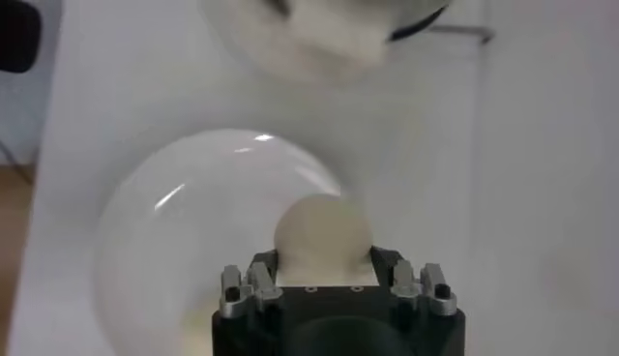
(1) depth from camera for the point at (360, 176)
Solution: 45.6 centimetres
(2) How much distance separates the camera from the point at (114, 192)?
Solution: 36.1 centimetres
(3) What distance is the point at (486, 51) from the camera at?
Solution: 53.0 centimetres
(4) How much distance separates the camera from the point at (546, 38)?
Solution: 44.1 centimetres
